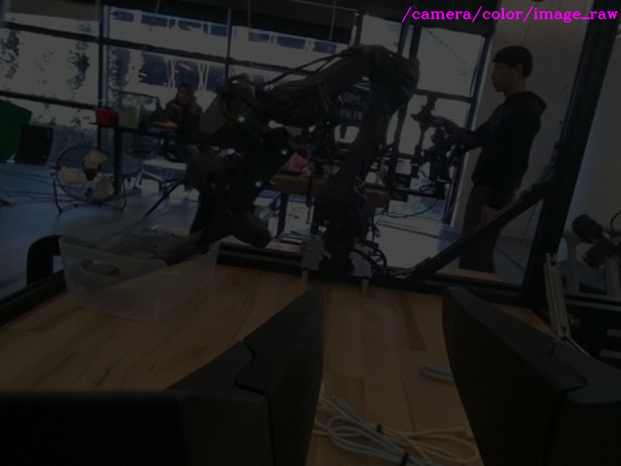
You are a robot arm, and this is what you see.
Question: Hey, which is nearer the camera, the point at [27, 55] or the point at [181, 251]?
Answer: Should be the point at [181, 251].

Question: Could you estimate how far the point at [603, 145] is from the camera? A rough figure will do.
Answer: About 3.4m.

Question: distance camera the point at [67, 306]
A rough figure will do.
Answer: Maybe 0.6m.

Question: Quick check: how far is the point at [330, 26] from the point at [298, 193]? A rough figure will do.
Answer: Estimated: 2.5m.

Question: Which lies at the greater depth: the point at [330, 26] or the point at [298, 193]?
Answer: That's the point at [330, 26].

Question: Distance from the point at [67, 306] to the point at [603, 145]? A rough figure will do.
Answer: Looks like 4.1m.

